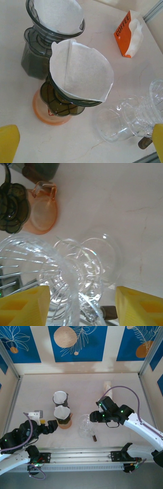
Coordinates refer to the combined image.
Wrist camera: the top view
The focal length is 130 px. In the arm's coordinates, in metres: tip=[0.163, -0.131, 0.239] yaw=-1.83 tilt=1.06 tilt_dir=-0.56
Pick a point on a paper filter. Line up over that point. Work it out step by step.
Paper filter: at (81, 72)
Where the gripper would land: (32, 149)
Offset right in the image ≈ 0.041 m
Offset up in the image ≈ 0.115 m
Image right, in the arm's axes = (cos(yaw), sin(yaw)) = (cos(-1.83), sin(-1.83)) = (-0.256, -0.967)
Image up, in the arm's axes = (-sin(yaw), cos(yaw)) = (0.967, -0.256)
Move = offset right * image right + offset up * image up = 0.041 * (-0.256, -0.967) + 0.115 * (0.967, -0.256) = (0.101, -0.069) m
Target = tip + move = (0.163, -0.131) + (0.101, -0.069) = (0.264, -0.200) m
Length of the move = sqrt(0.101^2 + (-0.069)^2) = 0.122 m
Lined up to begin with (within 0.02 m)? 0.122 >= 0.02, so no
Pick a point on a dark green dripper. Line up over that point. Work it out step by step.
Dark green dripper: at (61, 101)
Where the gripper would land: (32, 149)
Offset right in the image ≈ 0.022 m
Offset up in the image ≈ 0.074 m
Image right, in the arm's axes = (cos(yaw), sin(yaw)) = (cos(-1.83), sin(-1.83)) = (-0.256, -0.967)
Image up, in the arm's axes = (-sin(yaw), cos(yaw)) = (0.967, -0.256)
Move = offset right * image right + offset up * image up = 0.022 * (-0.256, -0.967) + 0.074 * (0.967, -0.256) = (0.066, -0.040) m
Target = tip + move = (0.163, -0.131) + (0.066, -0.040) = (0.229, -0.171) m
Length of the move = sqrt(0.066^2 + (-0.040)^2) = 0.077 m
Lined up to begin with (within 0.02 m)? 0.077 >= 0.02, so no
